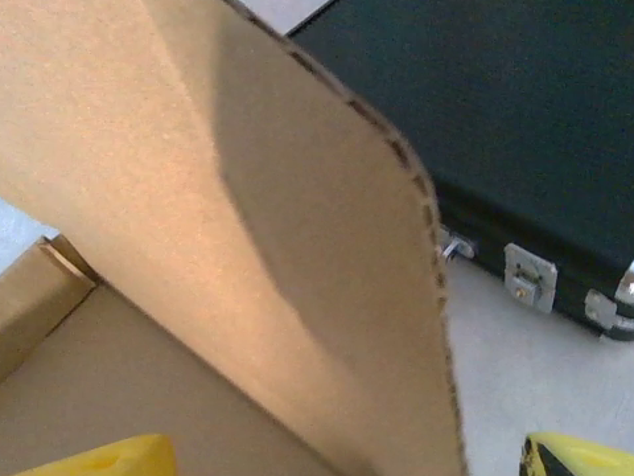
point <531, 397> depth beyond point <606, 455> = 16.5 cm.
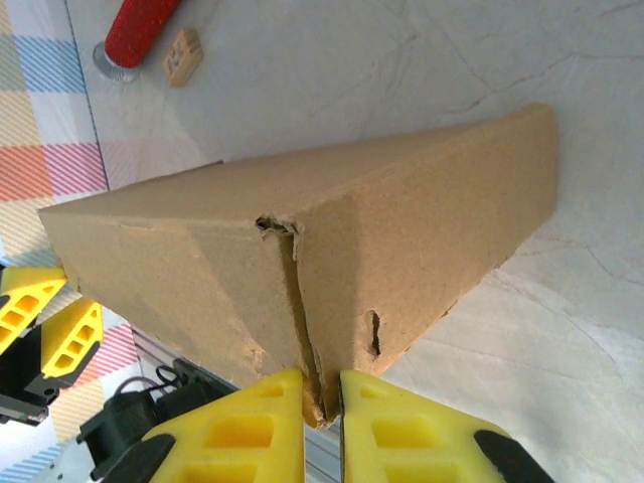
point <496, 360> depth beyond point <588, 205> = 5.0 cm.
